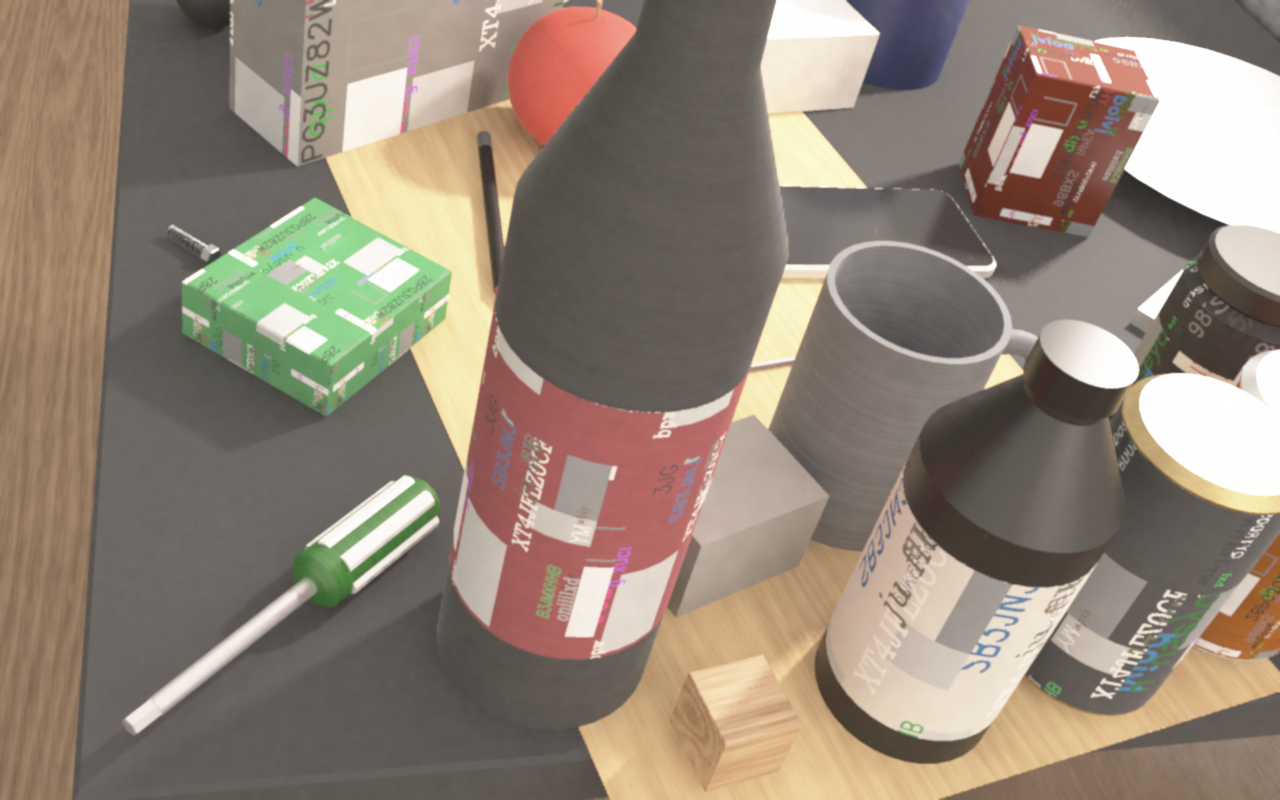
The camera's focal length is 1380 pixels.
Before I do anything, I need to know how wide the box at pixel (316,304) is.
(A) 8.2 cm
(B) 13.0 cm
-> A
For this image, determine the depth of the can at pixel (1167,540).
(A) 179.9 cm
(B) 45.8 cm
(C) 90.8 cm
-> B
